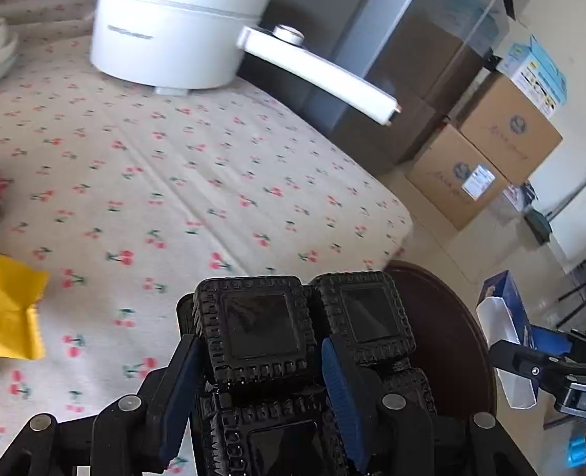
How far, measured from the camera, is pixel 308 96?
0.54 meters

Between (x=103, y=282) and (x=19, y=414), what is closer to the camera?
(x=19, y=414)

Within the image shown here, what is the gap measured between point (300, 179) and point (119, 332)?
0.764 feet

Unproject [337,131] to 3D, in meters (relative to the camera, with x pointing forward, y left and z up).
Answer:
(0.557, -0.084, 0.198)

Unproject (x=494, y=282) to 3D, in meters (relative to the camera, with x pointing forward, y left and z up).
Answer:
(0.186, -0.142, -0.028)

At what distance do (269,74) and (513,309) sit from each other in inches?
22.38

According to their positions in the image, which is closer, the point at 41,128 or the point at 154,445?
the point at 154,445

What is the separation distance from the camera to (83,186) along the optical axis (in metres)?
0.20

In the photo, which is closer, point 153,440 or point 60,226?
point 153,440

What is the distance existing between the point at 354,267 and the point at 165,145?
8.13 inches

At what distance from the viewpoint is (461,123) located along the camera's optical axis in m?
1.05

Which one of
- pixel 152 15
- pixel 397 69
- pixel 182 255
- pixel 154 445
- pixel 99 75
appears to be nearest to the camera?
pixel 154 445

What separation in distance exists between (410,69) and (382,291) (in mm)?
604

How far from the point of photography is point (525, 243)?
1769 millimetres

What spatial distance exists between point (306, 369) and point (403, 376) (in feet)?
0.15

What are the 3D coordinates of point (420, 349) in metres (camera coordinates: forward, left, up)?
(0.414, -0.190, -0.159)

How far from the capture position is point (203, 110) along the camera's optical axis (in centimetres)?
34.7

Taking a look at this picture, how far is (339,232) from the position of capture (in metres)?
0.29

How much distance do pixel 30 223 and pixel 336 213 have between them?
269 millimetres

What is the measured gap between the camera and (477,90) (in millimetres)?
1005

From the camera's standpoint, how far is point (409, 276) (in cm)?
36.7

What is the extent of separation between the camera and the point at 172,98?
13.38 inches

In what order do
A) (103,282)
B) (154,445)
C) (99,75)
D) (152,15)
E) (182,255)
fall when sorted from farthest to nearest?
(99,75) → (152,15) → (182,255) → (103,282) → (154,445)
